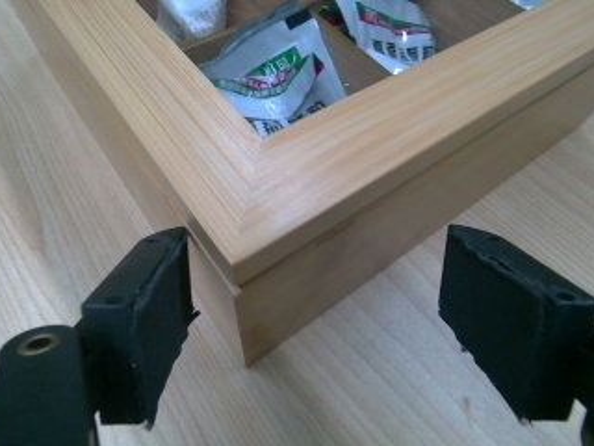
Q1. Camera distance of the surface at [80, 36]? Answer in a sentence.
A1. The distance between the lens and the surface at [80, 36] is 0.090 m.

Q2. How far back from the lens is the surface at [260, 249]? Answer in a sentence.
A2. From the viewpoint of this photo, the surface at [260, 249] is 0.079 m away.

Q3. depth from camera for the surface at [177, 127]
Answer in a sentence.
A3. By my estimate, the surface at [177, 127] is 0.093 m from the camera.

